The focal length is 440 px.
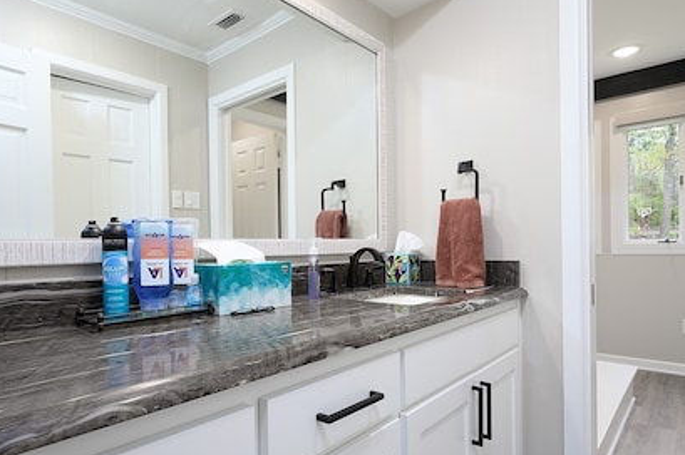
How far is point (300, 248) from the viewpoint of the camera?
161cm

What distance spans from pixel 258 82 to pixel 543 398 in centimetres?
154

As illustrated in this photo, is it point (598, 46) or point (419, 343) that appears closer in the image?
point (419, 343)

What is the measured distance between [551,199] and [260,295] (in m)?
1.12

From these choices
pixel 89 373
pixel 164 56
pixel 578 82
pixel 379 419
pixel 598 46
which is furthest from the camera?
pixel 598 46

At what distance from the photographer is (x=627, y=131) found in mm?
3813

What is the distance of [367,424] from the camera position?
0.88 meters

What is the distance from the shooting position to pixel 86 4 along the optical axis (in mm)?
1086

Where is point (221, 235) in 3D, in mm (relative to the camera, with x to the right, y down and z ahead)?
(-384, 27, 1348)

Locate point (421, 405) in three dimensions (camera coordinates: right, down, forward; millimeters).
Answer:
(188, 438, 1052)

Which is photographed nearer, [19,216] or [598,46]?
[19,216]

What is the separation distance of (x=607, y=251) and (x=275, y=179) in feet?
11.0

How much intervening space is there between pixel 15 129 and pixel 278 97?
0.87 m

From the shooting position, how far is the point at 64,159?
1.01 m

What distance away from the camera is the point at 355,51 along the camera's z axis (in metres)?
1.93

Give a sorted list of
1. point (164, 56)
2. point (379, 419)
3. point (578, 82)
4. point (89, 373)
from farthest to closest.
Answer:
point (578, 82) → point (164, 56) → point (379, 419) → point (89, 373)

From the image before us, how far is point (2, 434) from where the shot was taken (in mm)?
392

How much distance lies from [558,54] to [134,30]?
1.41 metres

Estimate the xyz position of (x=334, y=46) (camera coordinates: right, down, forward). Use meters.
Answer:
(-0.04, -0.73, 1.83)

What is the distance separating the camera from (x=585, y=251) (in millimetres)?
1557

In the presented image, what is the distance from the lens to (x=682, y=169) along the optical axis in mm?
3580

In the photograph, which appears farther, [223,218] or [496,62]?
[496,62]

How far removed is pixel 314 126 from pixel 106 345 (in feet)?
3.99
